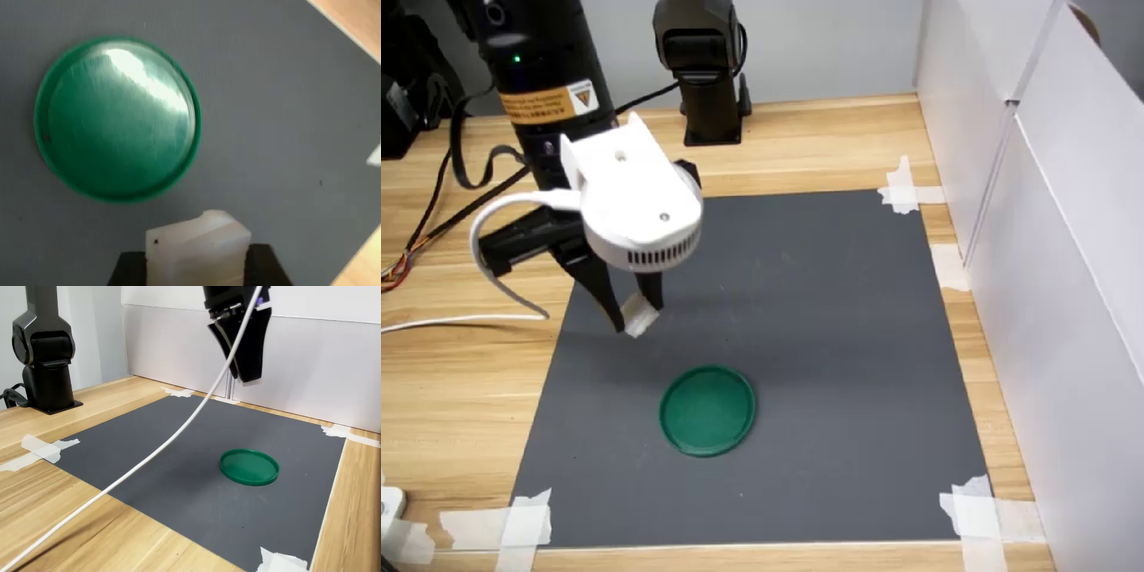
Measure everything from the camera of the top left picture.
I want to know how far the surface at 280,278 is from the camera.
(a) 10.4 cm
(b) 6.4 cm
a

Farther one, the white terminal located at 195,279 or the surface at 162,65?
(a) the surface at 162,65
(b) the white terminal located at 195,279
a

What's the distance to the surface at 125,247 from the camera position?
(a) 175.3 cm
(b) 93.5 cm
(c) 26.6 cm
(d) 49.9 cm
c

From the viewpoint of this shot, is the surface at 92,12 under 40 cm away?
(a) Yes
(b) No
a

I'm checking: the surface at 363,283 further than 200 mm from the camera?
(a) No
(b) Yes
b

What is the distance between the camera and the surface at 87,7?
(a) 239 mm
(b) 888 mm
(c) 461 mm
a

